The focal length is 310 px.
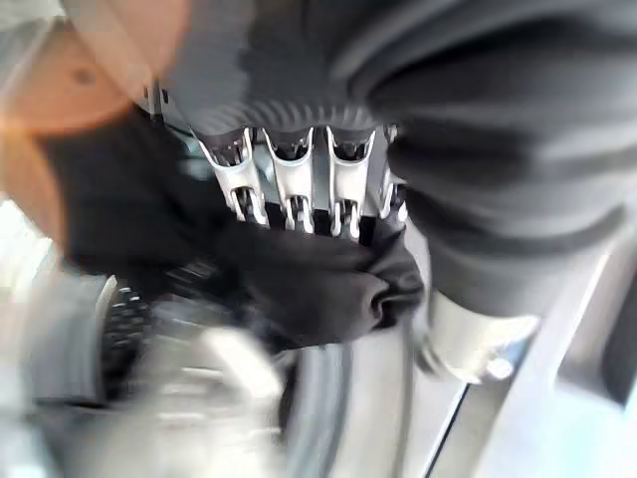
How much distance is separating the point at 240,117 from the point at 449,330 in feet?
0.297

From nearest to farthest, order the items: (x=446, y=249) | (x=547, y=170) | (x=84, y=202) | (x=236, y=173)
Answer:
(x=547, y=170) → (x=446, y=249) → (x=236, y=173) → (x=84, y=202)

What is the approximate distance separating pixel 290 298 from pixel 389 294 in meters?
0.050

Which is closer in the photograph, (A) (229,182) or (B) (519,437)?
(A) (229,182)

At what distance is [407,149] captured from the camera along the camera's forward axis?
6.2 cm

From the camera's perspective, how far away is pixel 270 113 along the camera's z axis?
0.278 feet

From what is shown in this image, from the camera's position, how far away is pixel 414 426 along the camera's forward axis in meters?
0.207

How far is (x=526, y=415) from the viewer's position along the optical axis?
19.1 cm

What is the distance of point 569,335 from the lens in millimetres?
189

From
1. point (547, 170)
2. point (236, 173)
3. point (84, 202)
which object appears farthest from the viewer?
point (84, 202)

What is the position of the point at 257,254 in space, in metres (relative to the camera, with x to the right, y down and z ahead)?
(-0.034, -0.001, 0.155)

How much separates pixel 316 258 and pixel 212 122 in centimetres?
8.3

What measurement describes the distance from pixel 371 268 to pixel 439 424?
125 millimetres

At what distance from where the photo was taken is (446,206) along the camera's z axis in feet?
0.203

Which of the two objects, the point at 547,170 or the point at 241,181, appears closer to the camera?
the point at 547,170

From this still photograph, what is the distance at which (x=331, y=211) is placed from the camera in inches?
6.43

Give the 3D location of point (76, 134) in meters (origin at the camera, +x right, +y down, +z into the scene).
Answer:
(-0.152, -0.074, 0.189)

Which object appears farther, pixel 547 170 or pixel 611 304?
pixel 611 304

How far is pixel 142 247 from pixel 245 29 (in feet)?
0.463

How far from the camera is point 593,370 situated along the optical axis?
18.5 cm

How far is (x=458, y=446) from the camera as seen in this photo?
19.9cm

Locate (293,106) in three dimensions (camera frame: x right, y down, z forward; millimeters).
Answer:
(-8, -38, 79)

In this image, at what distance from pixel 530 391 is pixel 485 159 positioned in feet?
0.647
